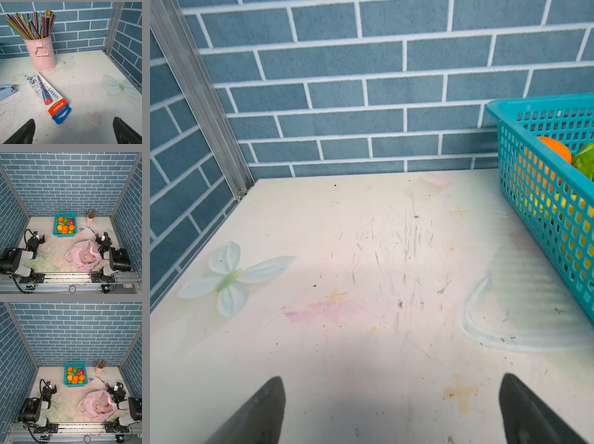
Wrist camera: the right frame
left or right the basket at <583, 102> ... right
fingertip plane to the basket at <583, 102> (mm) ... 312
